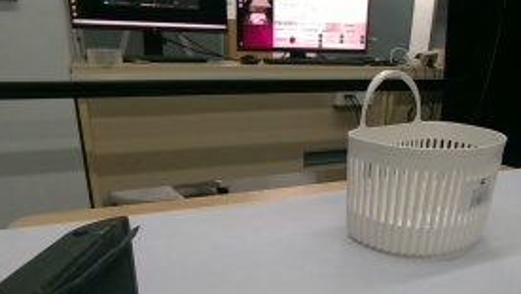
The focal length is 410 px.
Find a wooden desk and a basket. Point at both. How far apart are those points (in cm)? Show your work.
Wooden desk: pixel (249, 120), depth ≈ 153.9 cm
Basket: pixel (423, 183), depth ≈ 34.4 cm
Difference in the image plane ≈ 39.9 cm
Depth difference = 153.9 - 34.4 = 119.5 cm
Distance = √(difference in the image plane² + depth difference²) = √(39.9² + 119.5²) = 126.0 cm
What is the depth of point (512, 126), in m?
1.26
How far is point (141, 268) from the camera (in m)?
0.34
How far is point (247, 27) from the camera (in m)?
1.73
